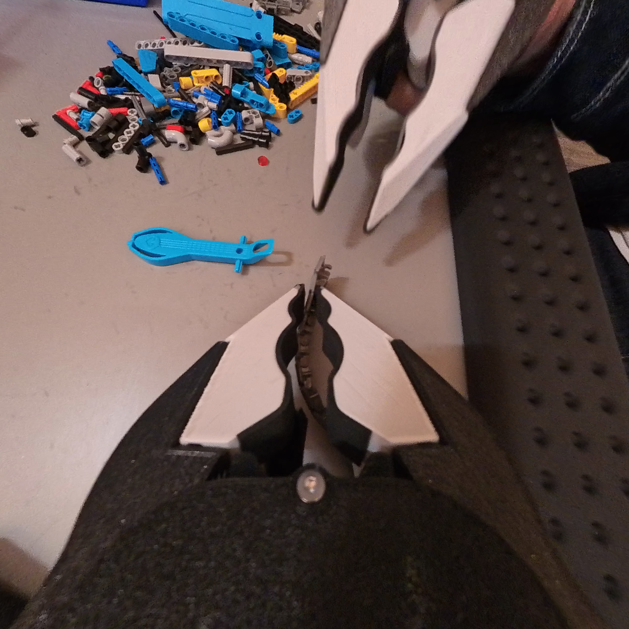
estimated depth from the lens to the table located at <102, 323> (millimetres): 165
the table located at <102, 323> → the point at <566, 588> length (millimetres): 216
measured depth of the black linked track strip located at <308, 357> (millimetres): 170
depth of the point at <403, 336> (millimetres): 181
